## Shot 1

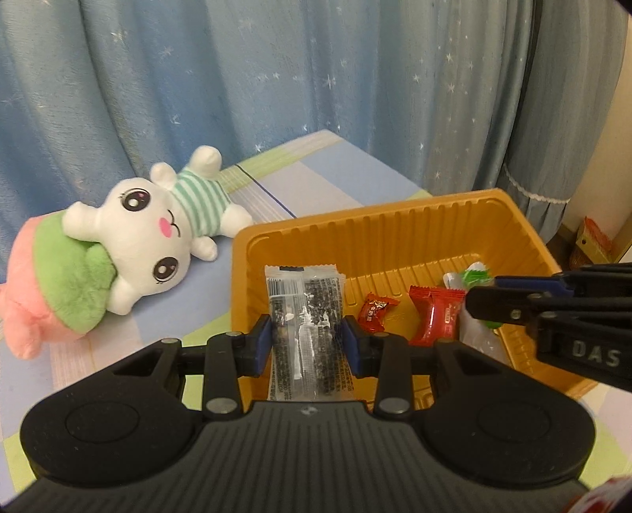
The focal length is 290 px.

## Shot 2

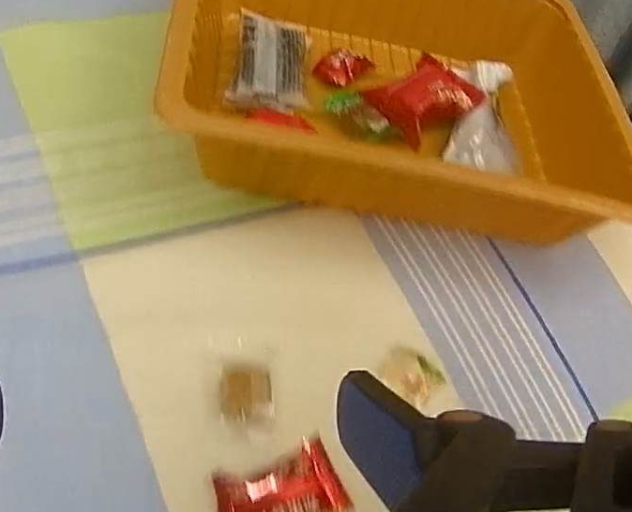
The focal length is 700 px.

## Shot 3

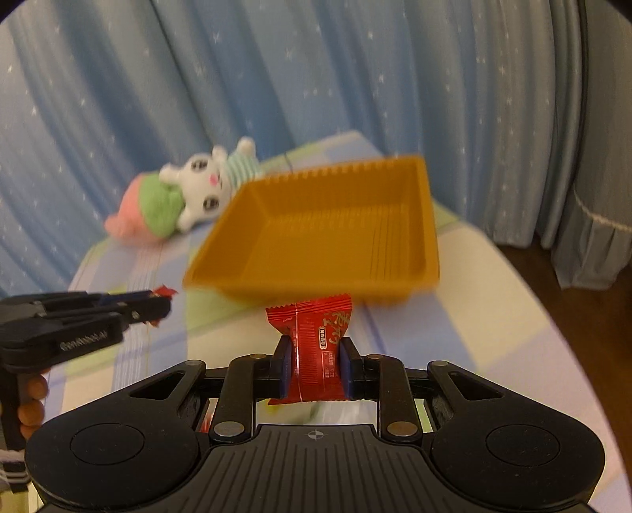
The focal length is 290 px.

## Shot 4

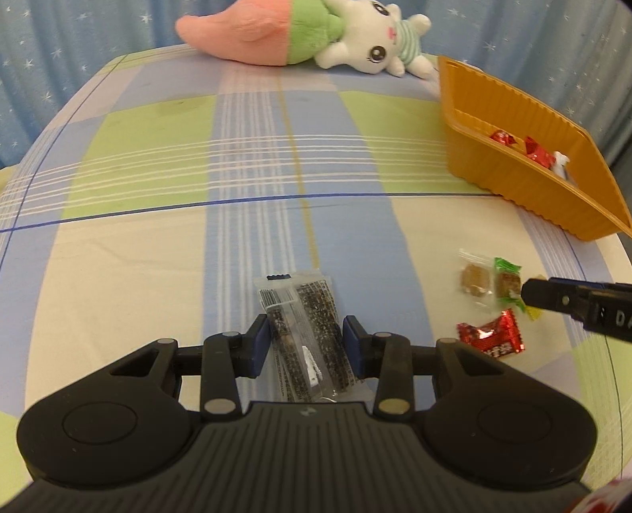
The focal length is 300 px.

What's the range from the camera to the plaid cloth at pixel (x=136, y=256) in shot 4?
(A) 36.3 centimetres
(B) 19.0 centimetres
(B) 19.0 centimetres
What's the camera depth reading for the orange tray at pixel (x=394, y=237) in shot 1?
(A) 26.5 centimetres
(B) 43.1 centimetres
(A) 26.5 centimetres
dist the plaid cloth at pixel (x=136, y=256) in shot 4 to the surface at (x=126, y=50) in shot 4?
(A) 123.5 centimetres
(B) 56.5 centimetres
(B) 56.5 centimetres
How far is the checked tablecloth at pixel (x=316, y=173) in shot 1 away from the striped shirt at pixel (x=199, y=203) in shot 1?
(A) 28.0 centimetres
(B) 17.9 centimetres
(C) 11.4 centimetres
(B) 17.9 centimetres
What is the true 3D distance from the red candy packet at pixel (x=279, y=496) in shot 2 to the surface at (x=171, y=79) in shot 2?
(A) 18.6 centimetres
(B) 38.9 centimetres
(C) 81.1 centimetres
(A) 18.6 centimetres
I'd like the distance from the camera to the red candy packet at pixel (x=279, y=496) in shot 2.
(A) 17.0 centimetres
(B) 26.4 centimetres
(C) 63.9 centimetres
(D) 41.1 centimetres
(B) 26.4 centimetres
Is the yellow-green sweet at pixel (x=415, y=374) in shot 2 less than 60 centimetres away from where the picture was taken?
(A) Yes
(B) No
(A) Yes
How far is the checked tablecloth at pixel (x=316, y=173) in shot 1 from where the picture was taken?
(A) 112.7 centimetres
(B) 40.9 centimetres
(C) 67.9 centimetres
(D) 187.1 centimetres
(B) 40.9 centimetres
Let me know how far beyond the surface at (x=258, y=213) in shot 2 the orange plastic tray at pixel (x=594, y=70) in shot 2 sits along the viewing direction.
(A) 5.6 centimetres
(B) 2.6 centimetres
(A) 5.6 centimetres
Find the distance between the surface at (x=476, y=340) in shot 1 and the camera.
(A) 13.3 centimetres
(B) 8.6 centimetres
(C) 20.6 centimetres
(C) 20.6 centimetres
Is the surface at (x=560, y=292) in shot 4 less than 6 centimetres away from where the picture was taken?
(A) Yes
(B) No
(B) No
